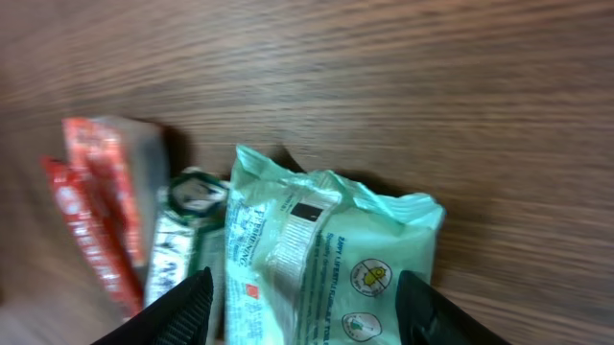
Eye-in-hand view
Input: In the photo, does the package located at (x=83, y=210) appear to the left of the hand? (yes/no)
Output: yes
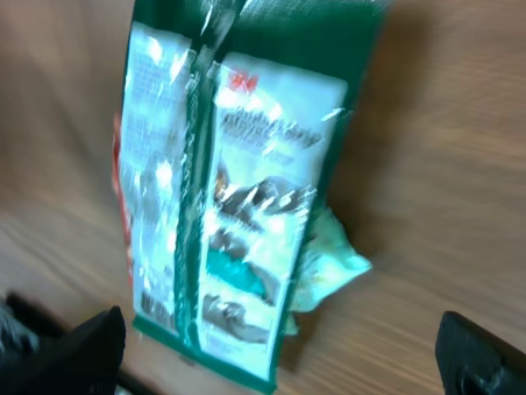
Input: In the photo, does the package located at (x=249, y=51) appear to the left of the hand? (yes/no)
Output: yes
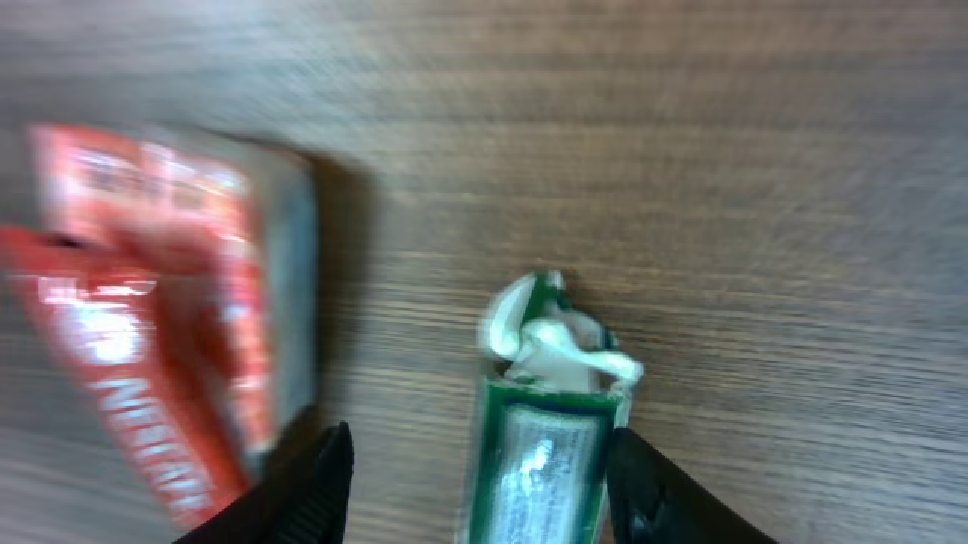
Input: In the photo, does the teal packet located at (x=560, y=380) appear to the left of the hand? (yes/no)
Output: no
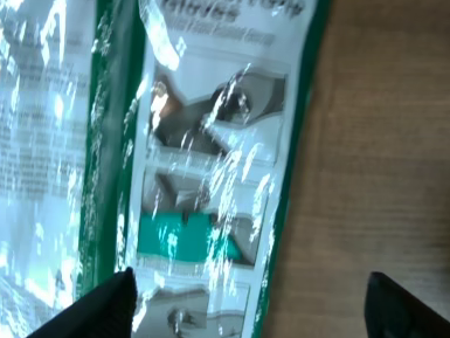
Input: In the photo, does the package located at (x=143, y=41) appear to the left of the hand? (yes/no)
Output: yes
